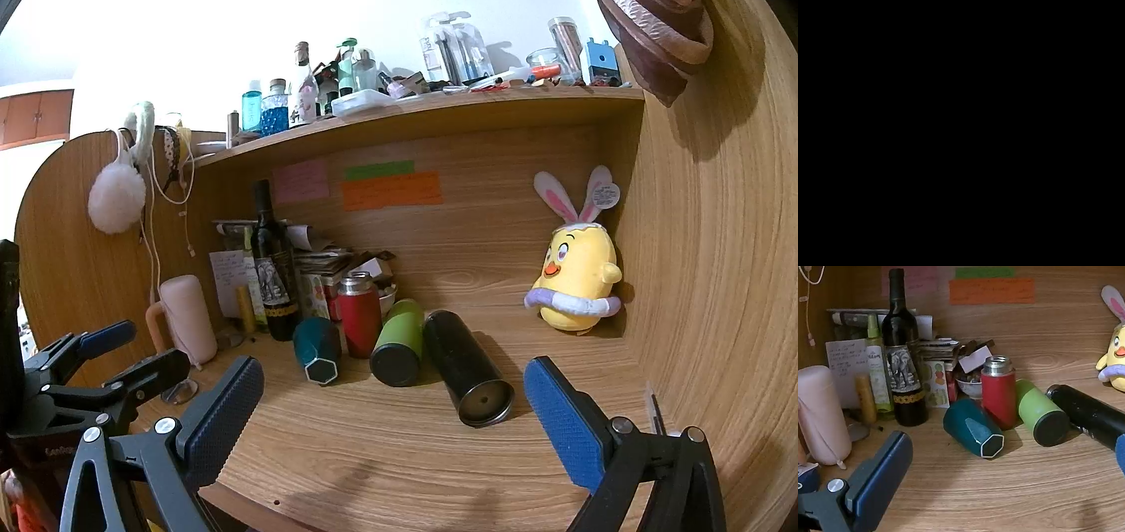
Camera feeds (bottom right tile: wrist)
What's the distance between the teal faceted cup @ (x=973, y=433) and the green cup @ (x=1041, y=412), in inches?
4.3
From where this photo was taken, how far away is the green cup @ (x=1041, y=412), in inches?
14.4
What depth would a depth sensor at the camera report for the black cup @ (x=1094, y=416), in inches?
13.6
Depth of the pink mug @ (x=819, y=415) from the viewer, in inches?
12.9
